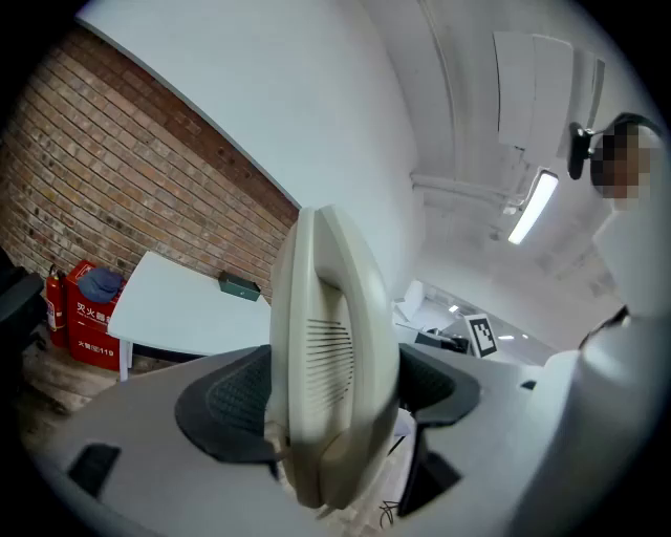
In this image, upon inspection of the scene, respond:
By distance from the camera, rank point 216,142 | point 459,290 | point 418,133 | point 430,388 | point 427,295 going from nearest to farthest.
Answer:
point 430,388
point 216,142
point 418,133
point 459,290
point 427,295

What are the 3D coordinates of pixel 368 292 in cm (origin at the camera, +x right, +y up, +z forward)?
(1.4, -0.9, 6.5)

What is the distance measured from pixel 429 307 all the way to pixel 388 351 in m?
6.802

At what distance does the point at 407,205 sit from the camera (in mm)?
1957

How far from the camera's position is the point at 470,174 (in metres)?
1.437

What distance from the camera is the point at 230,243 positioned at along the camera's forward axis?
0.851 m

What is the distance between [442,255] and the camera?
2.902 metres

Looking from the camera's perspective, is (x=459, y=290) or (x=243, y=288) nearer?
(x=243, y=288)

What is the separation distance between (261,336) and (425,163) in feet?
8.398

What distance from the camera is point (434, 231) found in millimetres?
2911

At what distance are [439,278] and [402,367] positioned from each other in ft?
11.277

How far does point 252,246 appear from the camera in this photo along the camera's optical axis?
95.9cm

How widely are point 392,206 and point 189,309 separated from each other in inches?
77.00

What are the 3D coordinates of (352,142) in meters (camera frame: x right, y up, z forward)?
(0.126, 0.936, 0.976)

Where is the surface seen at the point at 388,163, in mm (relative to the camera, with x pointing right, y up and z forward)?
(520, 1050, 1347)

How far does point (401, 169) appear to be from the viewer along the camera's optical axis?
1541 millimetres

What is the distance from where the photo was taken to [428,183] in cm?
170.0

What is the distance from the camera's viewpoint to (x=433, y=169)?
5.651ft

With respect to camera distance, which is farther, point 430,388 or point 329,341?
point 329,341

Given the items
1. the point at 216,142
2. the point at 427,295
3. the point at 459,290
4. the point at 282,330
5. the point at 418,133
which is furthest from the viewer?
the point at 427,295

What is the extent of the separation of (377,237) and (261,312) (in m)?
1.389

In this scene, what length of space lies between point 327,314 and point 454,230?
340.9 centimetres
